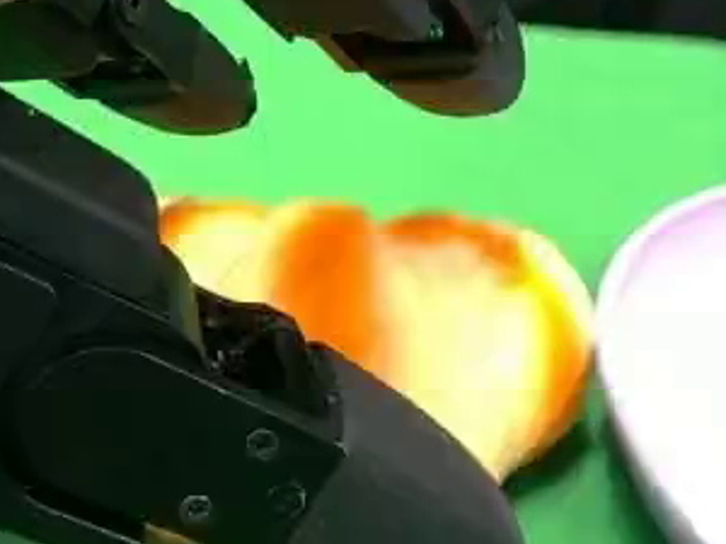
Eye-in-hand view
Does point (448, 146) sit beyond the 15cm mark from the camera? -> yes
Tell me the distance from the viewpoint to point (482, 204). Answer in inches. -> approximately 11in
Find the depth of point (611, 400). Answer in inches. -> approximately 7in
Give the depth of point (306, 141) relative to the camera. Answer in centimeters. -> approximately 32cm
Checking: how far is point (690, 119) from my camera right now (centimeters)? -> approximately 35cm
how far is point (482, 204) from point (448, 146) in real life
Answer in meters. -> approximately 0.05m
